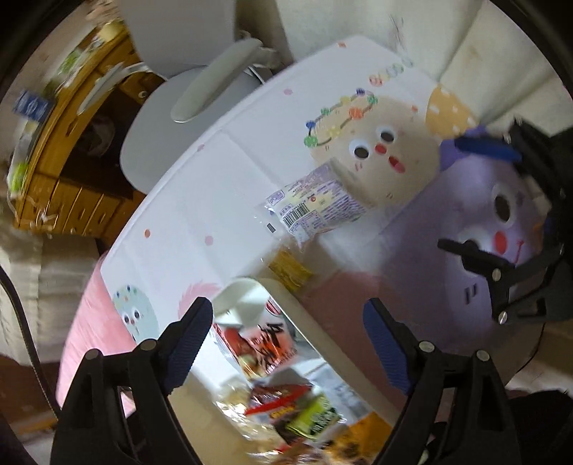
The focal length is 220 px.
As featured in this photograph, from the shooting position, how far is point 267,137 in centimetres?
26.3

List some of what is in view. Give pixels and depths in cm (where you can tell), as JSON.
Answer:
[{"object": "red noodle pack", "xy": [269, 343], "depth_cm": 18.9}, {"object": "white bin", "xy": [247, 284]}, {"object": "small yellow packet", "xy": [290, 268], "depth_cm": 23.0}, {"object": "green pack", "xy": [315, 419], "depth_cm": 19.6}, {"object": "grey office chair", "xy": [201, 89], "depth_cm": 26.5}, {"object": "barcode", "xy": [295, 214], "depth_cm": 21.4}]

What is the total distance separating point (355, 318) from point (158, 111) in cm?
78.1

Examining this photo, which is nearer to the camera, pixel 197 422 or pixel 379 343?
pixel 379 343

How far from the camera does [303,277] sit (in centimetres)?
22.9

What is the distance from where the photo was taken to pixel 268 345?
0.19 m

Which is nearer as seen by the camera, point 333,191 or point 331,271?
point 333,191

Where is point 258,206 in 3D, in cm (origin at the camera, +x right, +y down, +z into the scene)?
(-3.2, -4.2, 25.9)

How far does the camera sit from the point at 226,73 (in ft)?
0.90

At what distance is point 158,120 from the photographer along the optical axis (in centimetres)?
53.7

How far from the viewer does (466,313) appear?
0.20 meters

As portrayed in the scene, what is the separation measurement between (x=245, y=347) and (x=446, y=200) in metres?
0.29

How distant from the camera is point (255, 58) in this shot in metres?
0.34

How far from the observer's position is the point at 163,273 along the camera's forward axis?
0.28m

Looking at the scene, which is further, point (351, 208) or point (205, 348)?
point (205, 348)

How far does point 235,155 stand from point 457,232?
11.96 inches

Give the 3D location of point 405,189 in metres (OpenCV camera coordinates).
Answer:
(0.143, -0.063, 0.229)

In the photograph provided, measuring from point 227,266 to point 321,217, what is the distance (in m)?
0.13
